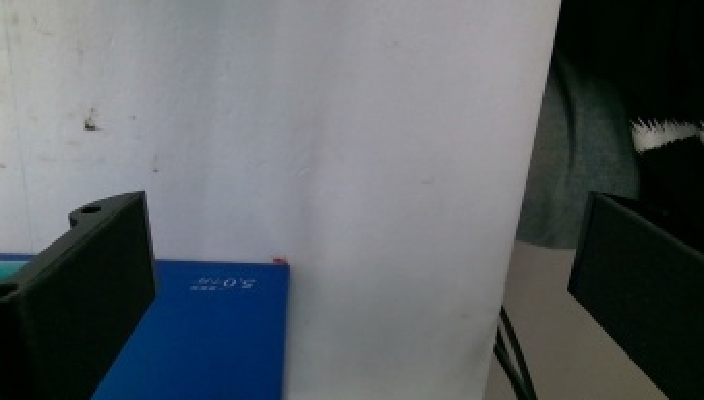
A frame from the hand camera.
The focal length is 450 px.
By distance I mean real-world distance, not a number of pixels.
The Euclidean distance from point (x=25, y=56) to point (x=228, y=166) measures 0.124 m.
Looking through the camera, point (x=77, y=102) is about 0.242 m away.
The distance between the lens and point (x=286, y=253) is 0.279 m.
